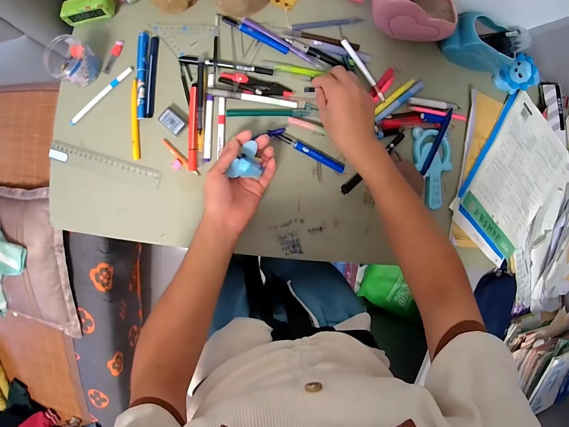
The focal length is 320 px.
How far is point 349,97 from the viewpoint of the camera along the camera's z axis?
0.362 m

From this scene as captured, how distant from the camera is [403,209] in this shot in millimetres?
350

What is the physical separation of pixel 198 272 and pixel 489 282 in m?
0.561

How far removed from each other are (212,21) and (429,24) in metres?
0.323

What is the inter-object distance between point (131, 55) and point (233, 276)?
17.80 inches

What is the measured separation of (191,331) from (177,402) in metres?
0.090

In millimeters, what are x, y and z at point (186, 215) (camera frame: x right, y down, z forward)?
(-143, 4, 446)

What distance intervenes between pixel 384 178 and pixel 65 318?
2.866 feet

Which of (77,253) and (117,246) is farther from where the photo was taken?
(117,246)

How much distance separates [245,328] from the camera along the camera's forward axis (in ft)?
1.322

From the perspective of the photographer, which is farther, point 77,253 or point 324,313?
point 77,253

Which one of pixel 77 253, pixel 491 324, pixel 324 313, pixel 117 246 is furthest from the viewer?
pixel 117 246

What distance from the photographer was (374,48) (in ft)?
1.461

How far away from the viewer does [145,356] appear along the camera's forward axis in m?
0.301

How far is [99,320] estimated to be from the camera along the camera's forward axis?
0.746 m

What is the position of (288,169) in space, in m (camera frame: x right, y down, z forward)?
(0.006, -0.065, 0.464)

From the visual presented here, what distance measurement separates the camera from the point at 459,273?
0.321 meters

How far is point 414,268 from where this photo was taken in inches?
13.46

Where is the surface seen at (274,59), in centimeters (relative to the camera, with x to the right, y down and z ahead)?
(-1.4, -22.6, 42.6)

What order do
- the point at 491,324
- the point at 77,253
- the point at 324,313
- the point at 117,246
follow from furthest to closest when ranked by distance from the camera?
the point at 117,246
the point at 77,253
the point at 491,324
the point at 324,313

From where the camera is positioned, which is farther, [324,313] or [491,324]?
[491,324]

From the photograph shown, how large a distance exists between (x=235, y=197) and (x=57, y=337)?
830mm

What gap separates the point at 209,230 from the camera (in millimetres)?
376
